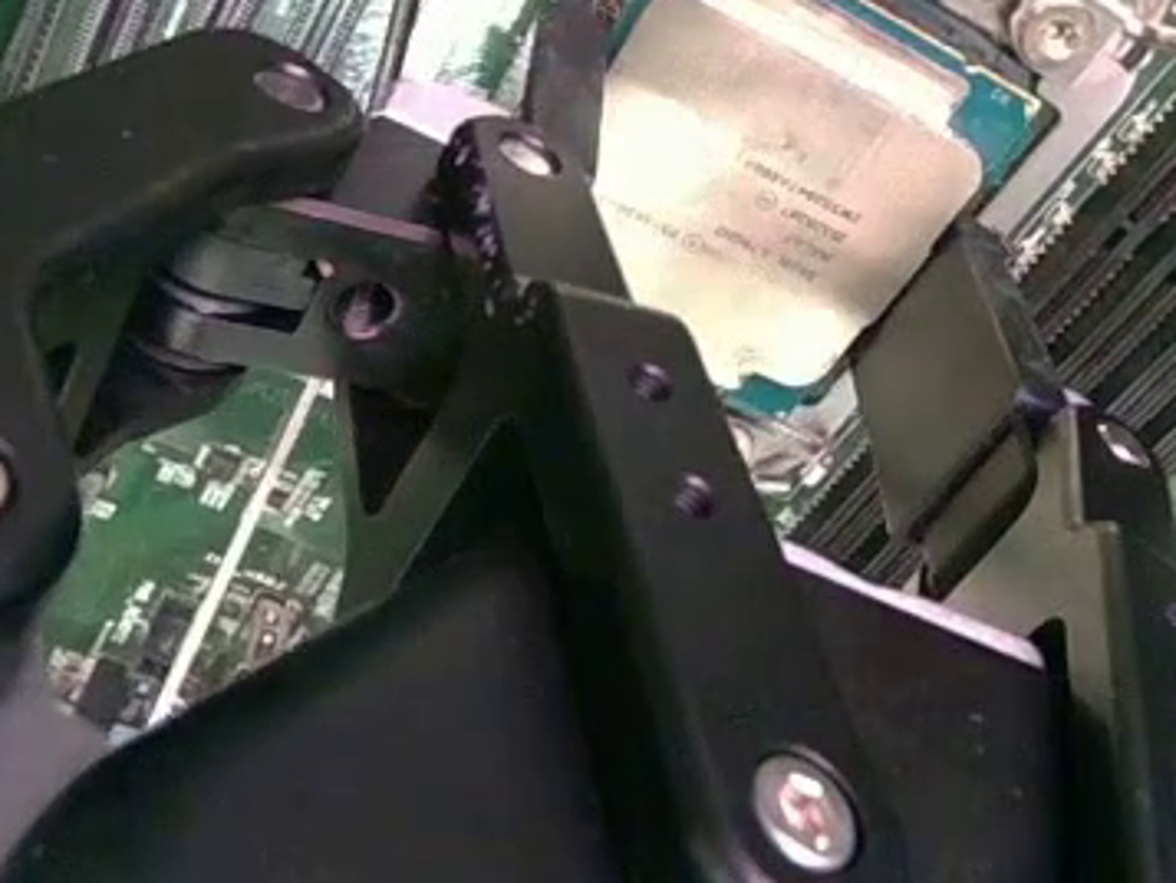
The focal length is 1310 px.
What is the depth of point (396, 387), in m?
0.11
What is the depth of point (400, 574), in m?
0.10
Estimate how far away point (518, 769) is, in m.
0.07
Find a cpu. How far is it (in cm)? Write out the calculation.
Position in the image: (779, 179)
Edges: (608, 85), (918, 265)
Apparent size = √((918 − 608)² + (265 − 85)²) = 358 px
Physical size ≈ 4.1 cm
Depth = focal length × physical size ÷ apparent size = 1310 × 4.1 ÷ 358 = 15.0 cm
